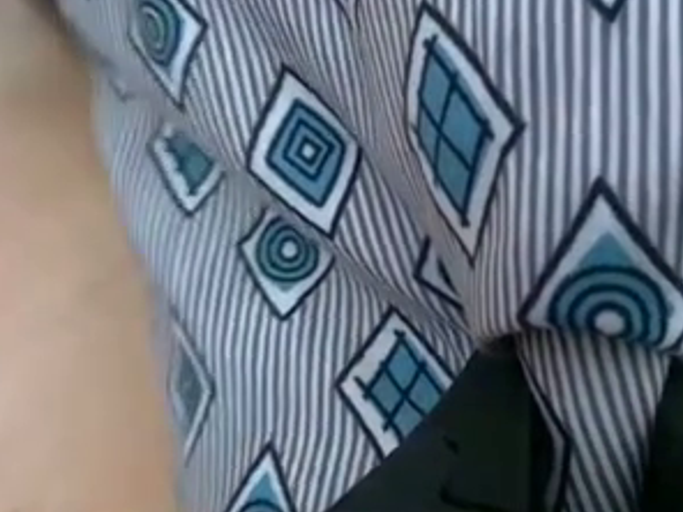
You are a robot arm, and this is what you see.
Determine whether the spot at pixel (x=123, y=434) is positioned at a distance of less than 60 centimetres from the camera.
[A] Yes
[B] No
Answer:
A
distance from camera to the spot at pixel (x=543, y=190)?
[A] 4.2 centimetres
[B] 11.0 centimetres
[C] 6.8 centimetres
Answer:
C
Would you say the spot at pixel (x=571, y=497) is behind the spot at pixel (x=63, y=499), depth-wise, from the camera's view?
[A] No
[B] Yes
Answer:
A
